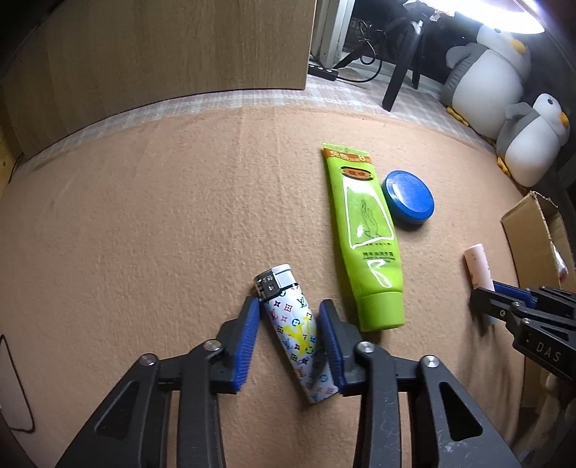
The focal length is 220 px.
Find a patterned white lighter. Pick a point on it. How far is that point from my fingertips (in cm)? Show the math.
Where the fingertips would meet: pixel (288, 301), depth ≈ 13.1 cm
Patterned white lighter: pixel (295, 331), depth ≈ 10.9 cm
Ahead = object depth − fingertip depth = 10.9 − 13.1 = -2.2 cm
Right of the fingertips ≈ 0.4 cm
Down from the fingertips ≈ 1.0 cm
Straight-line distance = √(ahead² + right² + down²) = √((-2.2)² + 0.4² + 1.0²) = 2.4 cm
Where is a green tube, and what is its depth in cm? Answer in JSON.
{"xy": [364, 230], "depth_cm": 13.5}
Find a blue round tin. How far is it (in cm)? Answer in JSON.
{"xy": [408, 198], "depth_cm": 15.4}
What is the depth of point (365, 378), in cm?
6.5
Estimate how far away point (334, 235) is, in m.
0.149
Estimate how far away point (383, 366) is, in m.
0.065
